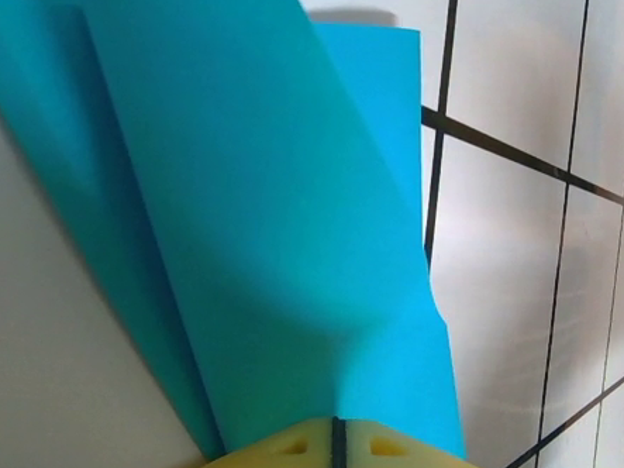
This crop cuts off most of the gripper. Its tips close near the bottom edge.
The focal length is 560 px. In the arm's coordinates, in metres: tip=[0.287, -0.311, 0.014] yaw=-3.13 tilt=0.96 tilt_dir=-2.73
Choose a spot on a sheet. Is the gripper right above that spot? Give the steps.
Sheet: at (251, 185)
Spot straight below the gripper: (306, 435)
Error right in the picture ~ -0.018 m
Error up in the picture ~ 0.044 m
Picture right, in the arm's axes = (cos(yaw), sin(yaw)) = (cos(-3.13), sin(-3.13)) = (-1.000, -0.012)
Picture up, in the arm's axes = (-sin(yaw), cos(yaw)) = (0.012, -1.000)
Move = error right * picture right + error up * picture up = -0.018 * (-1.000, -0.012) + 0.044 * (0.012, -1.000) = (0.019, -0.044) m
New position = tip + move = (0.287, -0.311) + (0.019, -0.044) = (0.306, -0.355) m
Distance to move = sqrt(0.019**2 + (-0.044)**2) = 0.048 m
Lined up (within 0.02 m)? 0.048 >= 0.02, so no
